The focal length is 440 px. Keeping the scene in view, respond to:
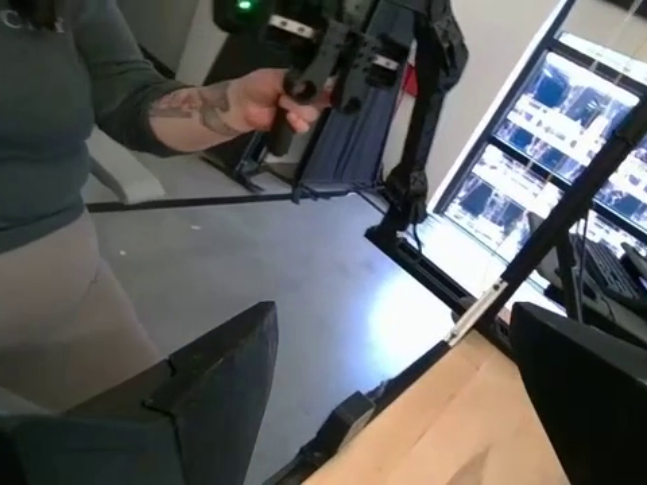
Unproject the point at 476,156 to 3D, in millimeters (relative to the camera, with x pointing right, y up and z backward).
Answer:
(1361, 759, -3772)

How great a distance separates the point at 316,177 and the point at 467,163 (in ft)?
4.843

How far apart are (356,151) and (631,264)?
2254mm

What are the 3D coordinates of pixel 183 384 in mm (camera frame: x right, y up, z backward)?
(-20, -21, -66)

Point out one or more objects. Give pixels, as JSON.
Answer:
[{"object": "person", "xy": [30, 160]}]

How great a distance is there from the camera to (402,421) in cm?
51.4

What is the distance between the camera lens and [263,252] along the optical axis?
2.273 meters

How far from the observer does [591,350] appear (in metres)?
0.072

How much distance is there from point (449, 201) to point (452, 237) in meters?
0.425

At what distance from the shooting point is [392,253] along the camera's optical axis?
86.6 centimetres

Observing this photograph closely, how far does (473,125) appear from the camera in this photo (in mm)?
3573

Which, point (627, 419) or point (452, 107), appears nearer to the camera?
point (627, 419)

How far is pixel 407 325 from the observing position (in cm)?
230.8

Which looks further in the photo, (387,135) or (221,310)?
(387,135)

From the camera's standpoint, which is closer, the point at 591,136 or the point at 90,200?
the point at 90,200

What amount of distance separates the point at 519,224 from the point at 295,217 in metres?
2.061

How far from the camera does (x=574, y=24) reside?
3073 millimetres

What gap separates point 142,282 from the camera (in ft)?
5.657
